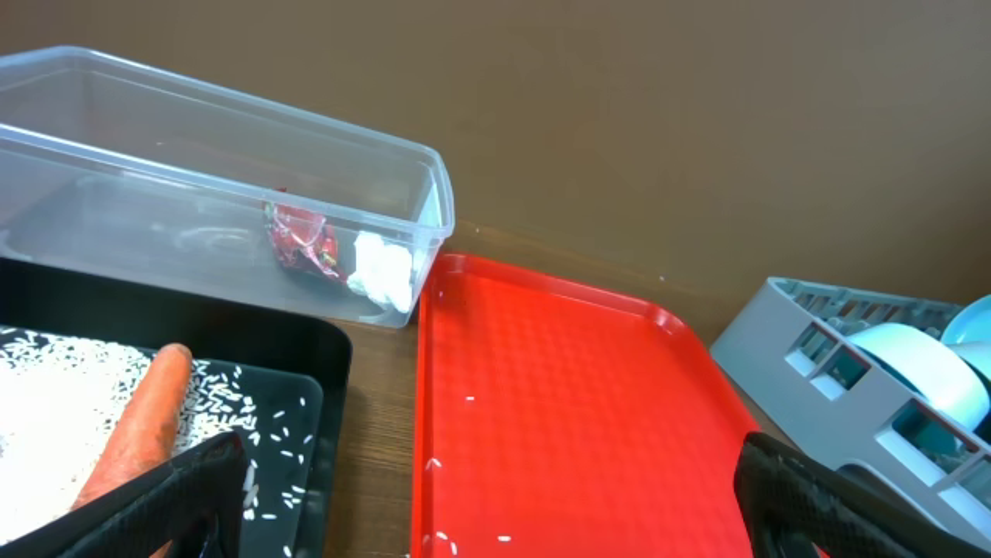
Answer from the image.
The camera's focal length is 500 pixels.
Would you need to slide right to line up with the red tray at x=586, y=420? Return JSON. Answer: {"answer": true}
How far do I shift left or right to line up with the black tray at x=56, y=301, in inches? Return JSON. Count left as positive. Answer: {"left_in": 9.7}
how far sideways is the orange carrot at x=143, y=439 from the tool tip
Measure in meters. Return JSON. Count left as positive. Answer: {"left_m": 0.157}
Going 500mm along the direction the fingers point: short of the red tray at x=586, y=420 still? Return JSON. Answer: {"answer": false}
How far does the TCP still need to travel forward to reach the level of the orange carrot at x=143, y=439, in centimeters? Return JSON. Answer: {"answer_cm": 9.6}
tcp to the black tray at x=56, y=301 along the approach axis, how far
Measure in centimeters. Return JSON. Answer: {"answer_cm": 17.3}
